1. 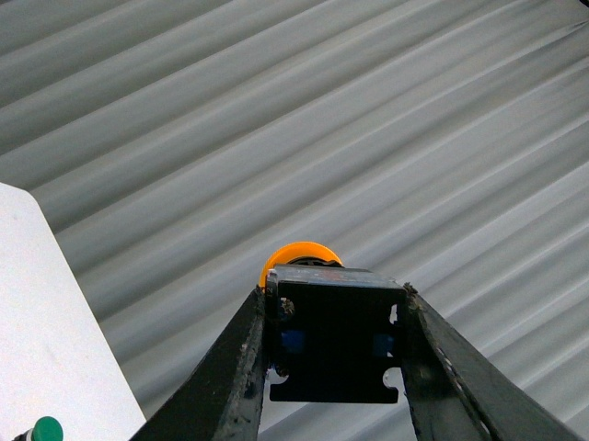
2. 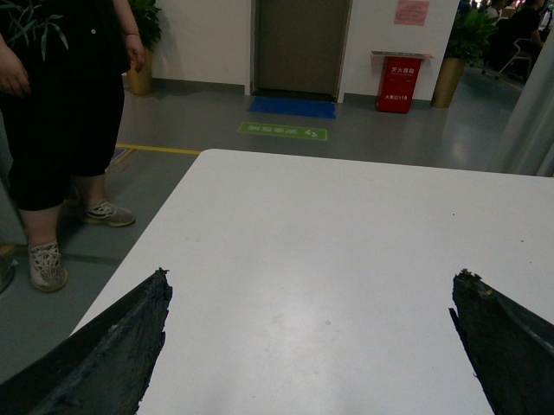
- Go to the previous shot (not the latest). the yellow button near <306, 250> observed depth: 0.16 metres
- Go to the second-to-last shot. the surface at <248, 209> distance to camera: 1.00 metres
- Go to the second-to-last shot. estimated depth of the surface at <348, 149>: 1.02 metres
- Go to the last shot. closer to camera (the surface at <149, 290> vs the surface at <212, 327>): the surface at <149, 290>
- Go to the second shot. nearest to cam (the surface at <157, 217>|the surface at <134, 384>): the surface at <134, 384>
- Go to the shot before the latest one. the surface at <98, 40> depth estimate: 1.14 metres
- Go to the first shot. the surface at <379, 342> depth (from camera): 0.09 metres
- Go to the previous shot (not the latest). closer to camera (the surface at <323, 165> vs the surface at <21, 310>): the surface at <21, 310>
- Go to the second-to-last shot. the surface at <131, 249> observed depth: 1.00 metres
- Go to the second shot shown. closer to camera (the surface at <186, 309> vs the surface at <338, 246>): the surface at <186, 309>
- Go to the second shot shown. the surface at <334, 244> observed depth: 0.48 metres
